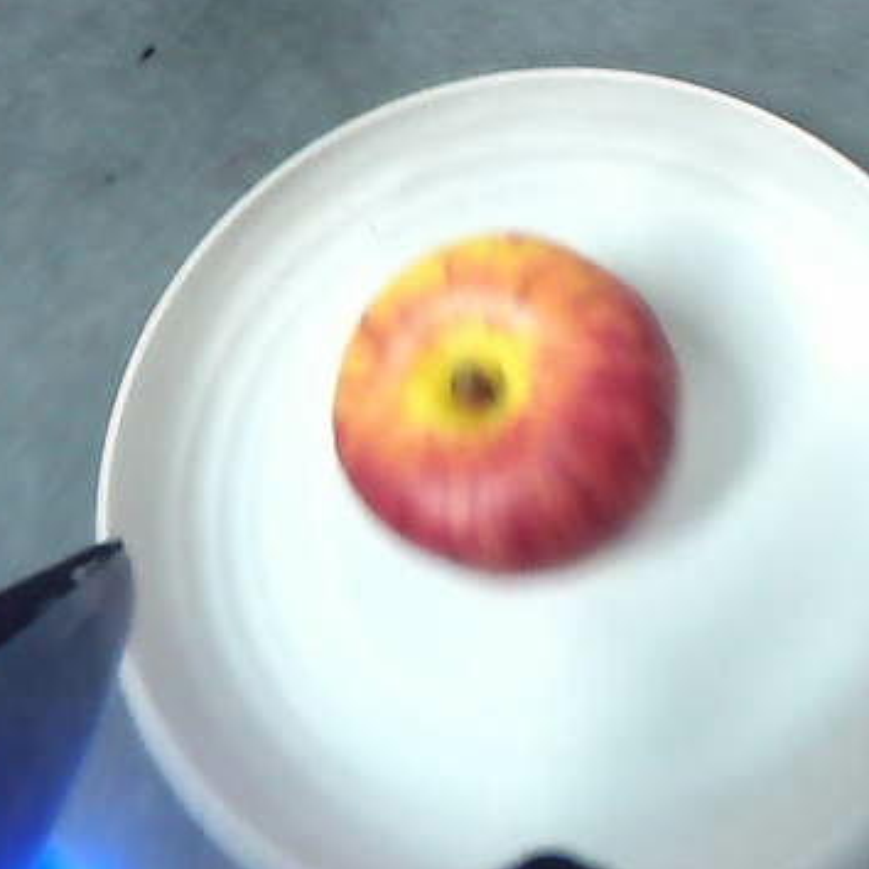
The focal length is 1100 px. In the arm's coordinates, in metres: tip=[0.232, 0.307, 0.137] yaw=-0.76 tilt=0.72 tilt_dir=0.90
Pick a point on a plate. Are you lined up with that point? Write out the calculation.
Plate: at (384, 720)
Where the gripper would land if it went straight down: (573, 657)
Gap right in the picture ~ -0.042 m
Gap up in the picture ~ -0.014 m
Picture right, in the arm's axes = (cos(yaw), sin(yaw)) = (cos(-0.76), sin(-0.76)) = (0.725, -0.689)
Picture up, in the arm's axes = (-sin(yaw), cos(yaw)) = (0.689, 0.725)
Move = gap right * picture right + gap up * picture up = -0.042 * (0.725, -0.689) + (-0.014) * (0.689, 0.725) = (-0.040, 0.019) m
Goal = tip + move = (0.232, 0.307) + (-0.040, 0.019) = (0.192, 0.326) m
Distance to move = sqrt((-0.040)**2 + 0.019**2) = 0.044 m
Lined up (within 0.02 m)? 0.044 >= 0.02, so no
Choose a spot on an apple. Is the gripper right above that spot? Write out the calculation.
Apple: at (504, 401)
Where the gripper would land if it went straight down: (573, 657)
Gap right in the picture ~ -0.010 m
Gap up in the picture ~ 0.039 m
Picture right, in the arm's axes = (cos(yaw), sin(yaw)) = (cos(-0.76), sin(-0.76)) = (0.725, -0.689)
Picture up, in the arm's axes = (-sin(yaw), cos(yaw)) = (0.689, 0.725)
Move = gap right * picture right + gap up * picture up = -0.010 * (0.725, -0.689) + 0.039 * (0.689, 0.725) = (0.020, 0.035) m
Goal = tip + move = (0.232, 0.307) + (0.020, 0.035) = (0.252, 0.342) m
Distance to move = sqrt(0.020**2 + 0.035**2) = 0.040 m
Lined up (within 0.02 m)? 0.040 >= 0.02, so no
